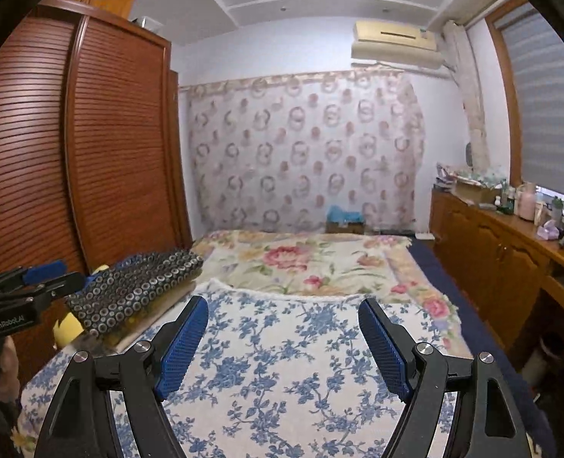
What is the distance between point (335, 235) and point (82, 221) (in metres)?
1.399

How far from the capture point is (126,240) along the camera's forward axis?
3.101 ft

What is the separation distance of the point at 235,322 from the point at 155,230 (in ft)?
3.298

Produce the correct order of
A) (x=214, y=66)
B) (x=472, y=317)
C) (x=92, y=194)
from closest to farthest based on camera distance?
(x=472, y=317)
(x=92, y=194)
(x=214, y=66)

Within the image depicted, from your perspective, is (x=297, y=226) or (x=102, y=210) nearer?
(x=102, y=210)

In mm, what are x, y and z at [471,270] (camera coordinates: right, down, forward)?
(1273, 269, 1185)

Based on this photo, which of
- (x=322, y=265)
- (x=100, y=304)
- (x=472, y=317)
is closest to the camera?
(x=100, y=304)

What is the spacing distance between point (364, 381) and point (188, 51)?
9.240 ft

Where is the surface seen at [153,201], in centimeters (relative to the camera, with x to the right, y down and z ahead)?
(-70.3, -15.4, 114.2)

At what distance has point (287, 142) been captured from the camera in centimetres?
196.5

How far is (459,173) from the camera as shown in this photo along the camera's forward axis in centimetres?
140.7

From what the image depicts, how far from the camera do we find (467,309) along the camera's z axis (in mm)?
652

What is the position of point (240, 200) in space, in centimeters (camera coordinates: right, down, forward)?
(-38.6, -26.7, 218.4)

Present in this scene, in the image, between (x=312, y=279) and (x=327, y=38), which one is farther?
(x=327, y=38)

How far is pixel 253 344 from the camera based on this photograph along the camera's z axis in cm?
33.4

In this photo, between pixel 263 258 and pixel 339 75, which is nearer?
pixel 263 258

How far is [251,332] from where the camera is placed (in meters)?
0.356

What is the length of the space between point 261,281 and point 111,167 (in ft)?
2.843

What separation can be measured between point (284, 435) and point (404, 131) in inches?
84.57

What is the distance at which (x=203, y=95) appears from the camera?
192.0cm

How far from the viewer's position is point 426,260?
1065mm

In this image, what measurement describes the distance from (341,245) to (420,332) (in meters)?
1.045

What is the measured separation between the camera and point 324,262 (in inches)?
45.52
